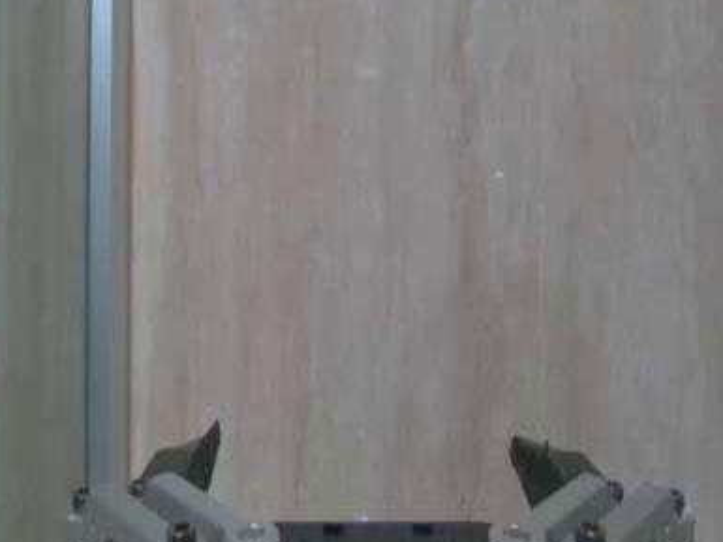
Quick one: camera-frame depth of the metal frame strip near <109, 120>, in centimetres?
~60.3 cm.

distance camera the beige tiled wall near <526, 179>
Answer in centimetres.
~62.3 cm.

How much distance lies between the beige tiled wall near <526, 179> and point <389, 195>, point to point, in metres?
~0.140 m.

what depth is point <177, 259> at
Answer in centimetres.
~63.7 cm.

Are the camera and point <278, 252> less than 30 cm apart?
No.

